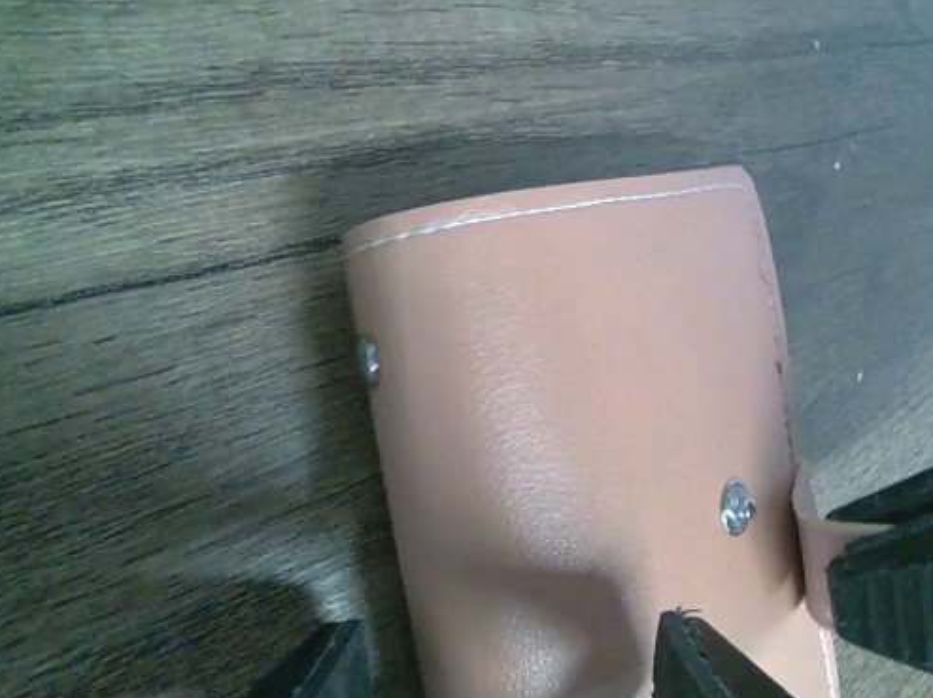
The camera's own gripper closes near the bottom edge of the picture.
How far forward of the tool tip is the small metal snap stud @ <737, 506>, along the tool axis? Use inches. A rough figure will do.

1

